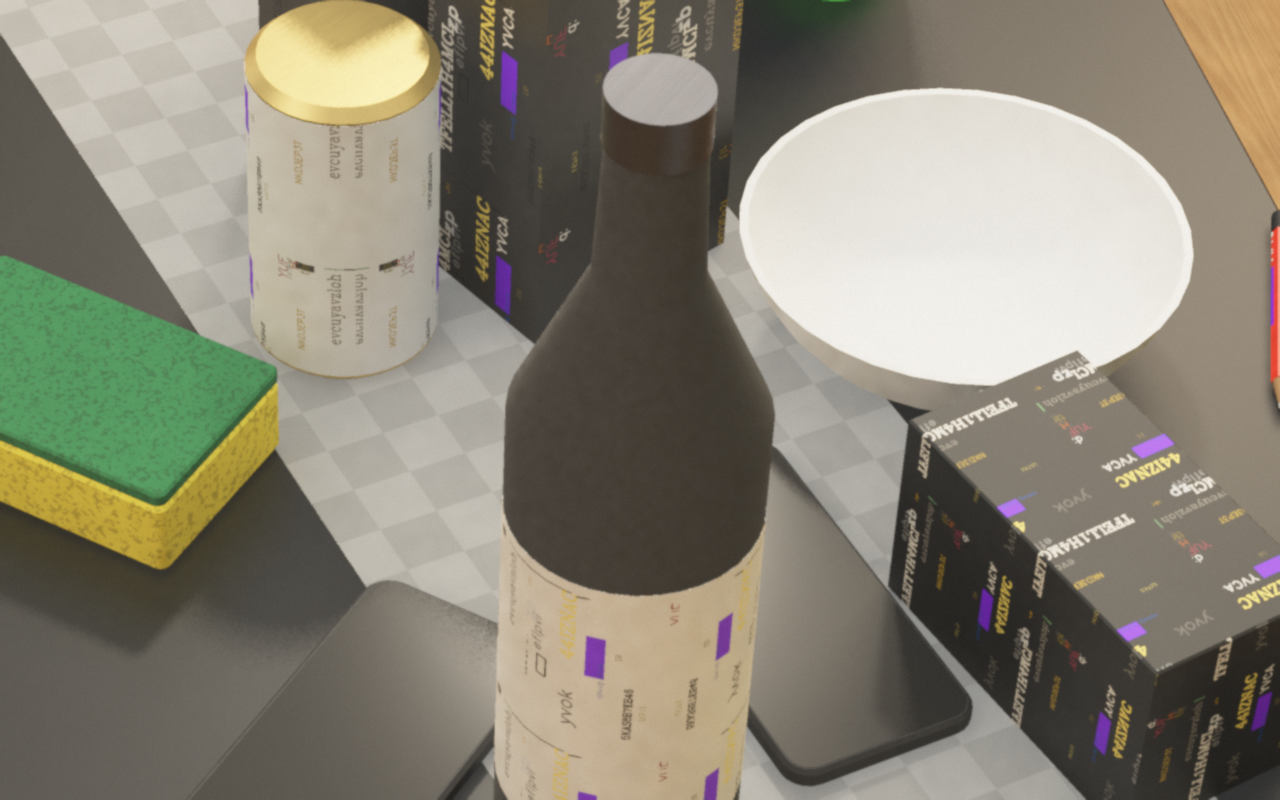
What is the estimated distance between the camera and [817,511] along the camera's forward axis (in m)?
1.35

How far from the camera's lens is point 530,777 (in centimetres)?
118.5

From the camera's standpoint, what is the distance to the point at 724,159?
4.686 feet

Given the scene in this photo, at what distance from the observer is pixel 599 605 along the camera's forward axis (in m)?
1.12

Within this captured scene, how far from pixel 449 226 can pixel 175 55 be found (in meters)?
0.17

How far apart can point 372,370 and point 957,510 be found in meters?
0.23

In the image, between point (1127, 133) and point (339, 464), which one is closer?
point (339, 464)

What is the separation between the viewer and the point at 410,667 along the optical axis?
50.62 inches

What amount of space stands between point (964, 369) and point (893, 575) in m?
0.11

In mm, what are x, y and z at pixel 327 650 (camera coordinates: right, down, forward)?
(-101, 81, 1289)

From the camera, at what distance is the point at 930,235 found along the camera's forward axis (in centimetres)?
145.6

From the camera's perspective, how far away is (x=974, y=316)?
142.9 centimetres

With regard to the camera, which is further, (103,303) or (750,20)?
(750,20)

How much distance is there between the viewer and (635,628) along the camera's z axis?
1.12 m

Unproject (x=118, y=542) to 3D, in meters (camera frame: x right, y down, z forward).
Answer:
(-0.173, 0.047, 1.323)

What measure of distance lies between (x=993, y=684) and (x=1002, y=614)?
0.105ft

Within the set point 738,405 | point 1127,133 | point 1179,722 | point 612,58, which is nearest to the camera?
point 738,405
